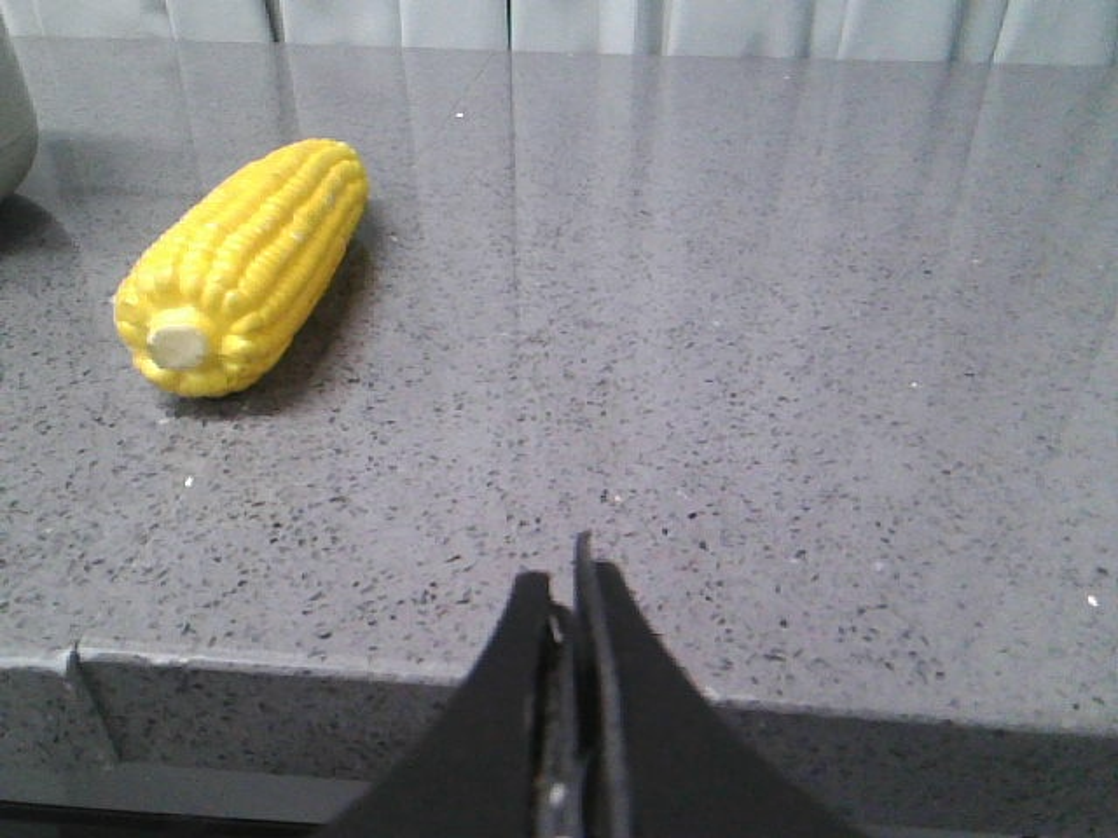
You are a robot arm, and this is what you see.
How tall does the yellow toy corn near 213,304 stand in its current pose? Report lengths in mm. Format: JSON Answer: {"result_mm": 47}
